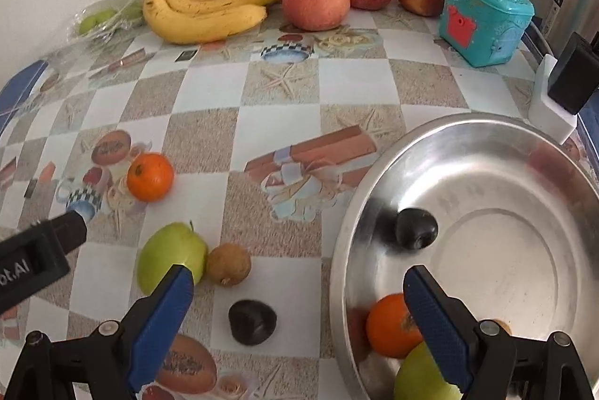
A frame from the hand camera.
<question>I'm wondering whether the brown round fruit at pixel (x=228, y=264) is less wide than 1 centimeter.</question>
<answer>Nope</answer>
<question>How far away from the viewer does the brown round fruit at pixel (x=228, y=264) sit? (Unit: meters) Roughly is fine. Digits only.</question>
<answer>0.15</answer>
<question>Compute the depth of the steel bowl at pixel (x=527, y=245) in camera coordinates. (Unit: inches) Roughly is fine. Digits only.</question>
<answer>6</answer>
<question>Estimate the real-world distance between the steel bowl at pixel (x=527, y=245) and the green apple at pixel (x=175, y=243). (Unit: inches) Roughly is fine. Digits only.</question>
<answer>9</answer>
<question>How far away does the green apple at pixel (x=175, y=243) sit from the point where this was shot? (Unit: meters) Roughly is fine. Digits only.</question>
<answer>0.15</answer>
